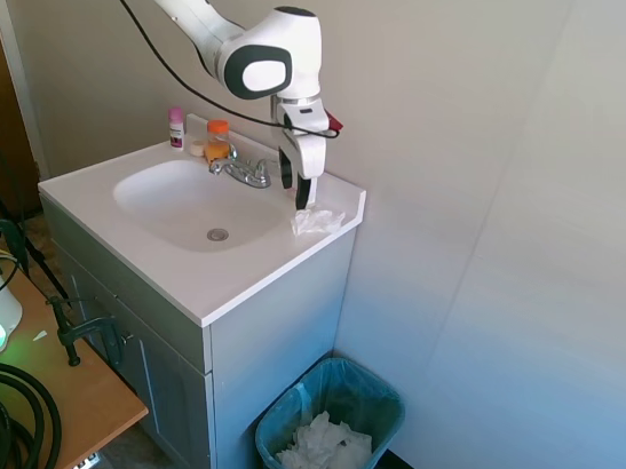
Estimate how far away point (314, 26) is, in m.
0.689
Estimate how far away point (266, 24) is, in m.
0.681
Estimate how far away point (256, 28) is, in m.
0.684
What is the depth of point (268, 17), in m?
0.688
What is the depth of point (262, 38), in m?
0.674
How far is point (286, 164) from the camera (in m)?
0.903
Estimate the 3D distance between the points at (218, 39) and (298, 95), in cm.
15.8
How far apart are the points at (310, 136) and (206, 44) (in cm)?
23.4
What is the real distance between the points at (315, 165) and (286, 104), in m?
0.112
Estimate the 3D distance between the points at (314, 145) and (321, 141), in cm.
1.4
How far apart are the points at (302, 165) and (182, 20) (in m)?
0.301
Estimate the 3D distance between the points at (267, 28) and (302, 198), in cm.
30.6
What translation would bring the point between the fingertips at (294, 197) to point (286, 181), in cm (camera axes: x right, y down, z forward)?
-1.5, -3.5, 2.1
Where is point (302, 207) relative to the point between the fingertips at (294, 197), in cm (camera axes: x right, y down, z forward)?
1.3, 2.4, -3.9
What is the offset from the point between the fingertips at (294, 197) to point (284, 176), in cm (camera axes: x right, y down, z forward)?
-2.0, -4.4, 1.3
